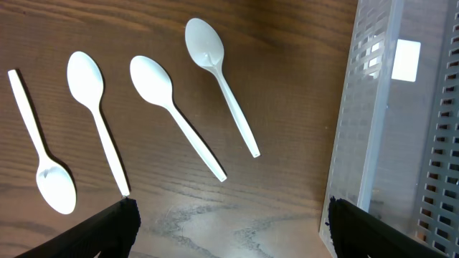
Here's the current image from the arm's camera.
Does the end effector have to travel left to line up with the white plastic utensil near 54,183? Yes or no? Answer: Yes
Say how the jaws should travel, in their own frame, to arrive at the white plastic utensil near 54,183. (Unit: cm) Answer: The TCP reaches the white plastic utensil near 54,183 after a tool-frame translation of 19.6 centimetres to the left, 9.4 centimetres down and 13.3 centimetres forward.
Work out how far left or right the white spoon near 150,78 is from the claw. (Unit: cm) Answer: I need to move sideways to line up with the white spoon near 150,78, and the move is 8.8 centimetres to the left.
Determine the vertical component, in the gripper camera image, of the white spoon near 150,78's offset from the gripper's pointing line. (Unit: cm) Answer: To bring the jaws onto the white spoon near 150,78 vertically in the wrist view, the gripper should travel 1.0 centimetres up.
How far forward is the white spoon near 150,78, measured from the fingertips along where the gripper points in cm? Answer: Looking down the gripper's axis, the fingertips are behind the white spoon near 150,78 by 18.4 centimetres.
